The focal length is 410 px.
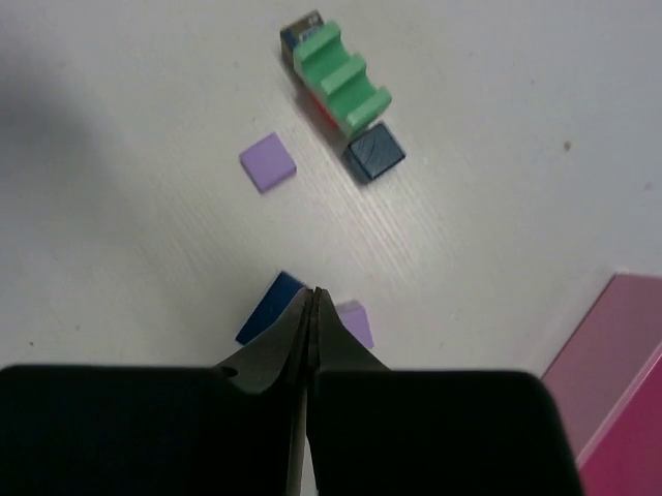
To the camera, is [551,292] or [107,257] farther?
[551,292]

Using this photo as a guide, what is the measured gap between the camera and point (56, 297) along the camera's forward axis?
0.951 ft

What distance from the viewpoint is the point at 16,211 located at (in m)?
0.286

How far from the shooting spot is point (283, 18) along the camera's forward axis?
0.958ft

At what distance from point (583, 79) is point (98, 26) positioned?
0.361 meters

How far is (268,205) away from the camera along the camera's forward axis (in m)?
0.297

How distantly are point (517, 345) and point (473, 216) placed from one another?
107mm

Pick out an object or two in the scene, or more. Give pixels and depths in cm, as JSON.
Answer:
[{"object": "pink box", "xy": [621, 383], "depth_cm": 24.9}]

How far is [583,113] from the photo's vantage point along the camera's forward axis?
308 mm

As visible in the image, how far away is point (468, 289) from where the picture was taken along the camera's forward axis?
30.8cm

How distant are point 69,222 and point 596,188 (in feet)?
1.297

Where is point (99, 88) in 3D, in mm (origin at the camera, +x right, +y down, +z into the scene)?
(-165, -119, 286)

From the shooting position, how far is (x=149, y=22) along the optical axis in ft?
0.940

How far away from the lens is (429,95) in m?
0.301

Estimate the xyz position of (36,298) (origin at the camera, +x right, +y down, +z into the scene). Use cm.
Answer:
(-21.3, 3.2, 28.9)

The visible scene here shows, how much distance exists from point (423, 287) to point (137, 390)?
0.287 meters
